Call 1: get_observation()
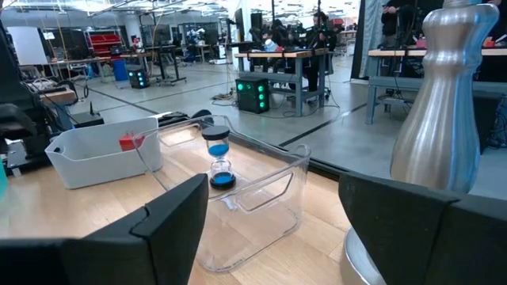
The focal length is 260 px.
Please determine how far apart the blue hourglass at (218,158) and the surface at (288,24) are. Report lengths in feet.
11.5 feet
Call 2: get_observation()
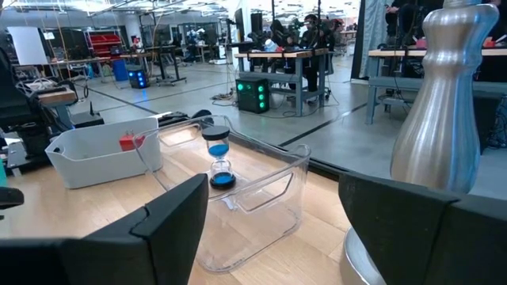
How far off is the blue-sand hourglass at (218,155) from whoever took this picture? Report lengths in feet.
1.4 feet
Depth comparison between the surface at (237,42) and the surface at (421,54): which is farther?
the surface at (237,42)
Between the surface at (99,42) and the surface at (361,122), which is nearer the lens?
the surface at (361,122)
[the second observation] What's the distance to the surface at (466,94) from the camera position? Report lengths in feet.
0.6 feet
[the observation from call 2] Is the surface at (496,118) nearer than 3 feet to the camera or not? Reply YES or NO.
NO
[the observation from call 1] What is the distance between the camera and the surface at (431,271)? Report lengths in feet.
0.2 feet
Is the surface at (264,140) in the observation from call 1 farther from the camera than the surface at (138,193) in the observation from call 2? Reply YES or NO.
YES
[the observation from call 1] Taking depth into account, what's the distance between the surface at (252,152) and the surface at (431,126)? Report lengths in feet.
1.3 feet
